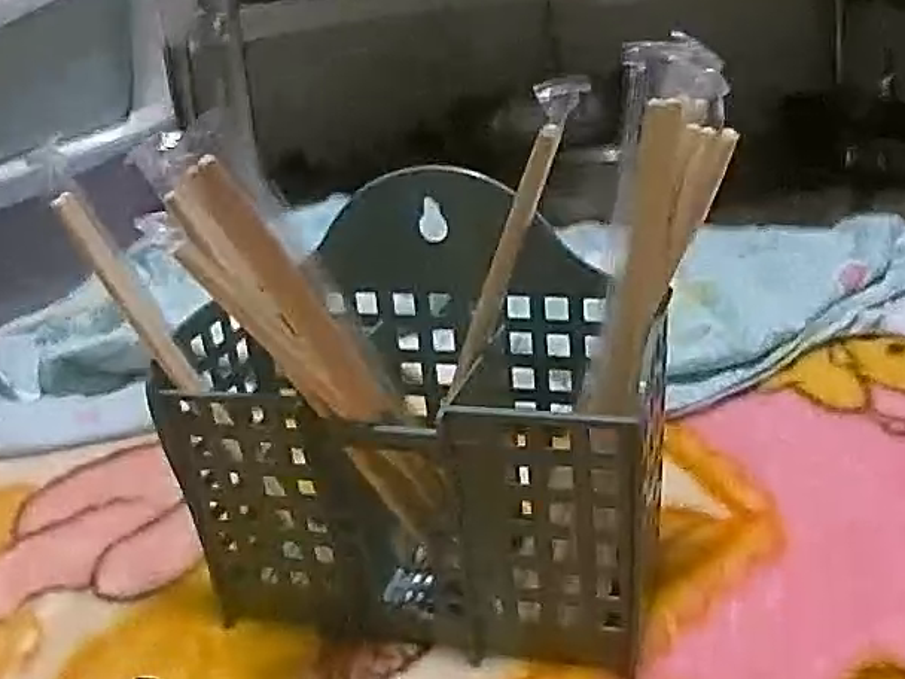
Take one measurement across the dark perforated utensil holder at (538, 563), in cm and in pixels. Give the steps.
Physical span ≈ 17.7 cm
Edges: (377, 639), (445, 169)
Span in pixels = √((445 − 377)² + (639 − 169)²) = 475 px
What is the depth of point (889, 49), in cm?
145.4
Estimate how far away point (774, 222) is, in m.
1.19
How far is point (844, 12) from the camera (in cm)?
149.3
